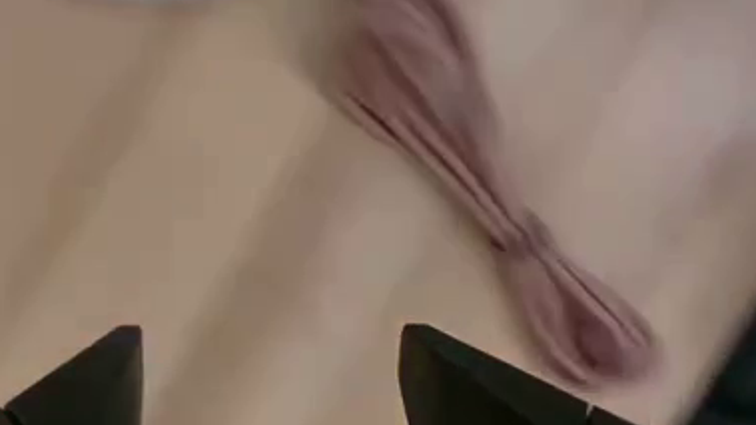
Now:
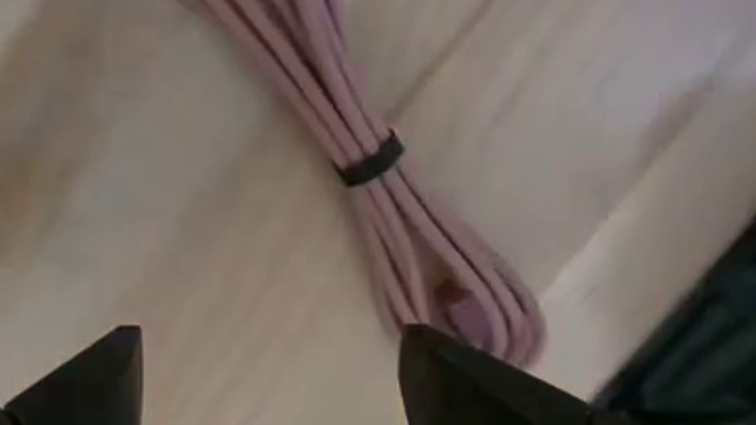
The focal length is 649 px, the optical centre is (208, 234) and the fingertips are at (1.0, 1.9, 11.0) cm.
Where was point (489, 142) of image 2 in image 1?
[601, 211]
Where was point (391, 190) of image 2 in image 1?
[538, 255]
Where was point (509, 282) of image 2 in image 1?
[631, 314]
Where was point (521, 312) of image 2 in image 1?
[641, 334]
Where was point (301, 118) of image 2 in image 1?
[474, 216]
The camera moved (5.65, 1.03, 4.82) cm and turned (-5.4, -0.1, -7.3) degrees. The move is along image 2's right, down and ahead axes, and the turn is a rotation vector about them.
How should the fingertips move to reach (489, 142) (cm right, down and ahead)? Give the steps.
In image 1: (601, 211)
Lens distortion: small
Corrected for the turn = (601, 211) rotated by (5.4, 0.1, 7.3) degrees = (608, 200)
Shift in x = 608 - 489 = 119 px
Pixels from centre = 608 - 208 = 400 px
Depth = (focal length × move right - pixels from centre × move ahead) / shift = (649 × 5.65 - 400 × 4.82) / 119 = (3666.85 - 1928) / 119 = 1738.85 / 119 = 14.6 cm
Right of the camera = (x - centre x) × depth / focal length = (489 - 208) × 14.6 / 649 = 6.3 cm
Down from the camera = (y - centre y) × depth / focal length = (142 - 234) × 14.6 / 649 = -2.1 cm
From the fingertips = (right, down, depth) - fingertips = (6.3, -2.1, 14.6) - (1.0, 1.9, 11.0) = (5.3, -4.0, 3.6) cm
Between the fingers? no
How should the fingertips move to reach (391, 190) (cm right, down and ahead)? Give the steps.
In image 1: (538, 255)
Lens distortion: small
Corrected for the turn = (538, 255) rotated by (5.4, 0.1, 7.3) degrees = (537, 236)
Shift in x = 537 - 391 = 146 px
Pixels from centre = 537 - 208 = 329 px
Depth = (focal length × move right - pixels from centre × move ahead) / shift = (649 × 5.65 - 329 × 4.82) / 146 = (3666.85 - 1585.78) / 146 = 2081.07 / 146 = 14.3 cm
Right of the camera = (x - centre x) × depth / focal length = (391 - 208) × 14.3 / 649 = 4.0 cm
Down from the camera = (y - centre y) × depth / focal length = (190 - 234) × 14.3 / 649 = -1.0 cm
From the fingertips = (right, down, depth) - fingertips = (4.0, -1.0, 14.3) - (1.0, 1.9, 11.0) = (3.0, -2.9, 3.3) cm
Between the fingers? no
